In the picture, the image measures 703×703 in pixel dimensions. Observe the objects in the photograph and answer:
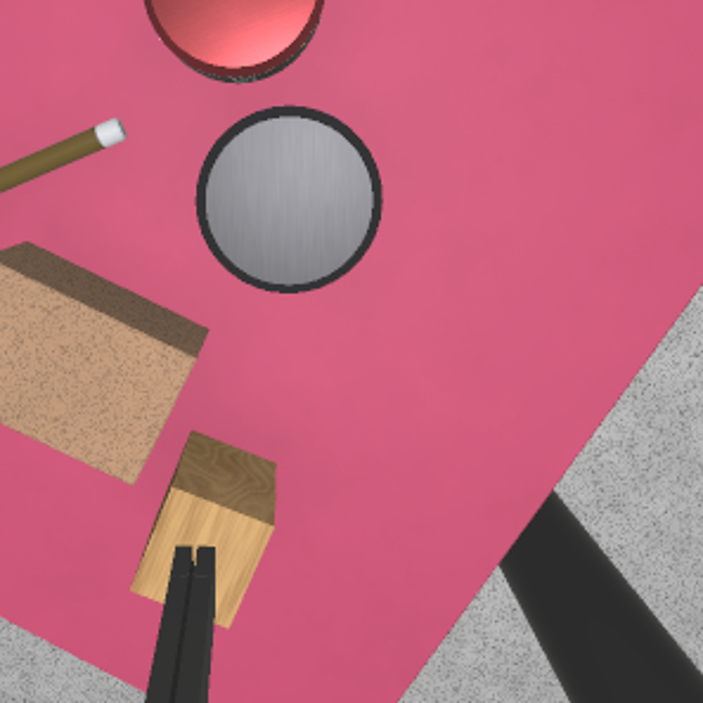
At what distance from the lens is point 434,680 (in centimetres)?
143.3

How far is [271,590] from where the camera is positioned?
1.348 feet

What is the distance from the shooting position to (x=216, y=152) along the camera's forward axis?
0.222 metres

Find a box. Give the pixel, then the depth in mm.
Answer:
(67, 358), 302 mm

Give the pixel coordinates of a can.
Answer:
[289, 200]

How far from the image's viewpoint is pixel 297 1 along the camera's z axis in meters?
0.287

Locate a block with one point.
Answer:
(211, 512)

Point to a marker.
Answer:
(22, 171)

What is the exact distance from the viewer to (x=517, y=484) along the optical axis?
0.405 m

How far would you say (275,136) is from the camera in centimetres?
22.1
